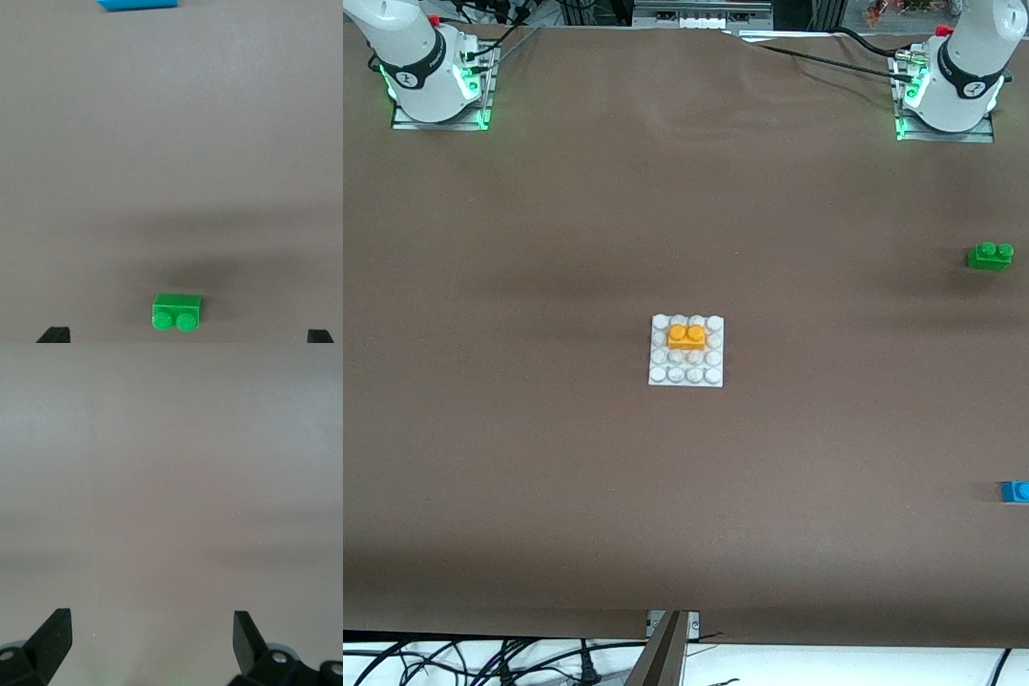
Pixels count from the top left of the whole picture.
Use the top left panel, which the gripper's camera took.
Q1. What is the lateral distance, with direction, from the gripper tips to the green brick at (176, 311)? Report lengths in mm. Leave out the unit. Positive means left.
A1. +43

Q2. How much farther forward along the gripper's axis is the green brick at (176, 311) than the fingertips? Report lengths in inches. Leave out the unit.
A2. 14.3

